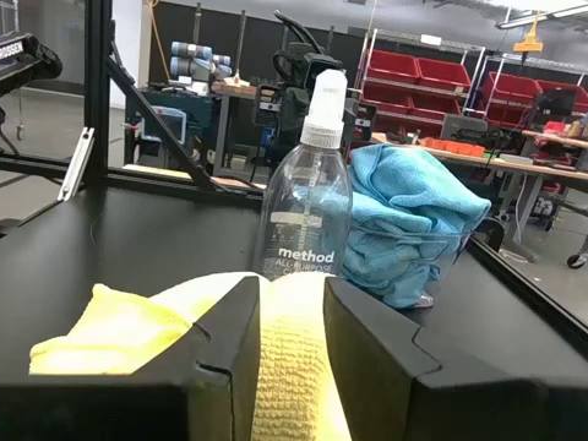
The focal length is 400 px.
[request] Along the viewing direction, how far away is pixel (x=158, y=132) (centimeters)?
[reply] The z-distance from the camera to pixel (x=158, y=132) is 72.3 centimeters.
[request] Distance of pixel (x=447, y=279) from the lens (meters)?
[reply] From the viewpoint of this photo, pixel (x=447, y=279) is 0.622 meters away.
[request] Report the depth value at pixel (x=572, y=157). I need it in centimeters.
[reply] Pixel (x=572, y=157) lies at roughly 371.3 centimeters from the camera.
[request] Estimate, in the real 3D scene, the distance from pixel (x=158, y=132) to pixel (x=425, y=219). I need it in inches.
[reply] Measured point to point, pixel (x=158, y=132) and pixel (x=425, y=219) are 20.0 inches apart.
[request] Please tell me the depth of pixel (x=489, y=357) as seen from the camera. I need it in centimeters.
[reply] The camera is separated from pixel (x=489, y=357) by 44.9 centimeters.
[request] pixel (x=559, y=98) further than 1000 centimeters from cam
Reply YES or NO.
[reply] NO
